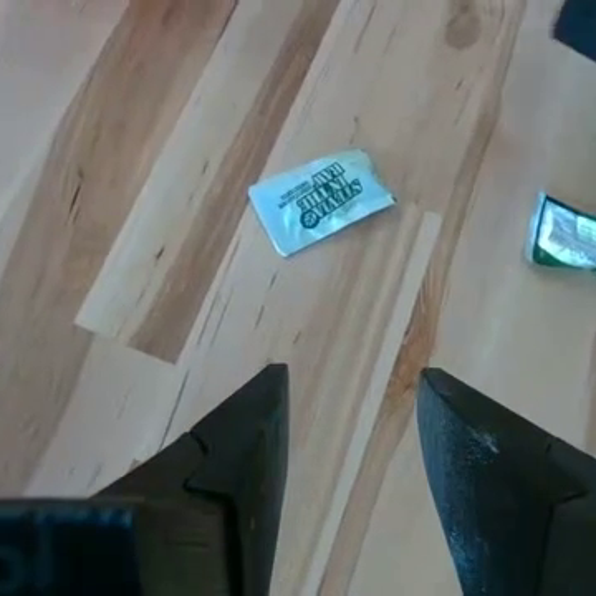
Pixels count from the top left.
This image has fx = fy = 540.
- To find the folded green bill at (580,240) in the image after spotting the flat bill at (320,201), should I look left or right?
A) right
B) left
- A) right
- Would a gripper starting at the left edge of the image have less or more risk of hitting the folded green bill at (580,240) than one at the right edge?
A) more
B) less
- B) less
